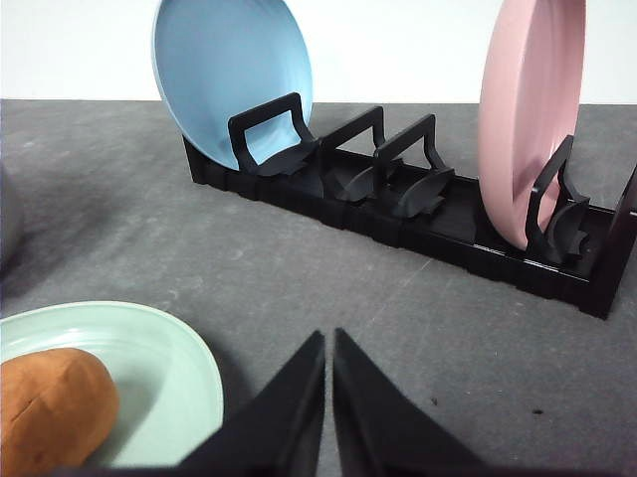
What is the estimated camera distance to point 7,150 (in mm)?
599

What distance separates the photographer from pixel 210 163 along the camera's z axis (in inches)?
18.34

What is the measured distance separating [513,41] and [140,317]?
0.265 metres

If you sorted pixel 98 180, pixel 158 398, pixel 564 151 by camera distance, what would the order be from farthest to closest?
pixel 98 180
pixel 564 151
pixel 158 398

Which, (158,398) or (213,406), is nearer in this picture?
(213,406)

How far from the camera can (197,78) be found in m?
0.437

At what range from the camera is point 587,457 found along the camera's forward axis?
0.217 metres

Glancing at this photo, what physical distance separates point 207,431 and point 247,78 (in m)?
0.377

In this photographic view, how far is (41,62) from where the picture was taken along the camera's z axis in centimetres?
77.4

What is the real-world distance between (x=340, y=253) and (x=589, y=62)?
506mm

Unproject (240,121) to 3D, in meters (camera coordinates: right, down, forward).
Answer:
(-0.084, -0.112, 0.435)

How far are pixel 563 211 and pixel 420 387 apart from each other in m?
0.200

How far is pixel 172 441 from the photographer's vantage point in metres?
0.228

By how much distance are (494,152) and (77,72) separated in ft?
2.528

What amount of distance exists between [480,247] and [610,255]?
8.1 cm

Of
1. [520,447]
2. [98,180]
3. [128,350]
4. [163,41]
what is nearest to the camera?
[520,447]

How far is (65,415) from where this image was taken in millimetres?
198

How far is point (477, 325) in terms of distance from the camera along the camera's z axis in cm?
29.5

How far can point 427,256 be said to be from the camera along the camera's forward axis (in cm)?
36.1

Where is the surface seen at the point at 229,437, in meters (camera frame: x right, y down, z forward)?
(-0.016, 0.033, 0.074)

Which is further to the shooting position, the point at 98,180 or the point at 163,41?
the point at 98,180

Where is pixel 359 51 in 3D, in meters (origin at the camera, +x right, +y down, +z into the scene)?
(0.049, -0.278, 0.674)

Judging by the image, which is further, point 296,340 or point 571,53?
point 571,53
